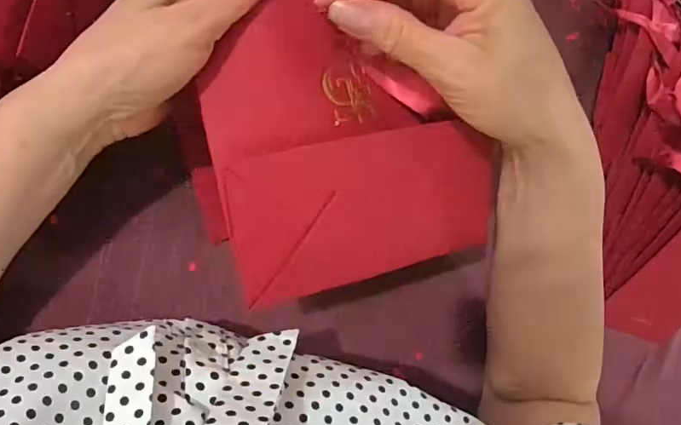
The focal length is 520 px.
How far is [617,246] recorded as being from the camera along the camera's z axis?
1.289 feet

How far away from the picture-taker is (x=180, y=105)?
225 millimetres

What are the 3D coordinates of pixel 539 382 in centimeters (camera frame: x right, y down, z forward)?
(12.7, 10.0, 29.7)

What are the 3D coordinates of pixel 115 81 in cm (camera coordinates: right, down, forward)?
(-8.5, -5.3, 18.6)

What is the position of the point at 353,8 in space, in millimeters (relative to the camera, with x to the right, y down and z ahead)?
(8, -85, 206)

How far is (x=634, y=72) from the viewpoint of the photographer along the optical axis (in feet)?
1.291

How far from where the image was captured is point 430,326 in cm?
34.9

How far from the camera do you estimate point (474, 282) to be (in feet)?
1.216

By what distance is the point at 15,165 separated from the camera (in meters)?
0.187

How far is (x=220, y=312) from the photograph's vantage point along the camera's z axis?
0.949 ft

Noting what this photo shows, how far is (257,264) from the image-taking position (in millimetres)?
229

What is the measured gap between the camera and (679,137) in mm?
385
